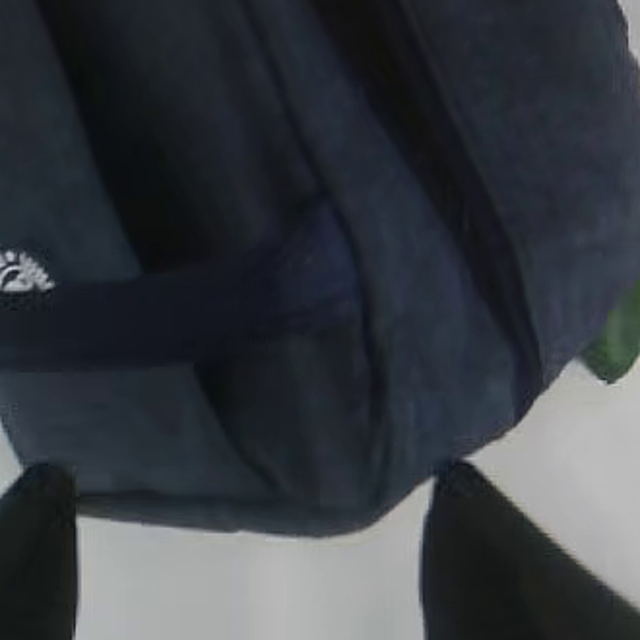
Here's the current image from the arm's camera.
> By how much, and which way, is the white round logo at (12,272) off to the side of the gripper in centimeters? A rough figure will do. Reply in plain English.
Maybe 6 cm left.
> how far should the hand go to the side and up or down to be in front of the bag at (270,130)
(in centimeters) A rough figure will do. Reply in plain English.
Jog 0 cm right and 4 cm up.
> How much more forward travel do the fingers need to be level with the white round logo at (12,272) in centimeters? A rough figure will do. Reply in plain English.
Close to 14 cm.
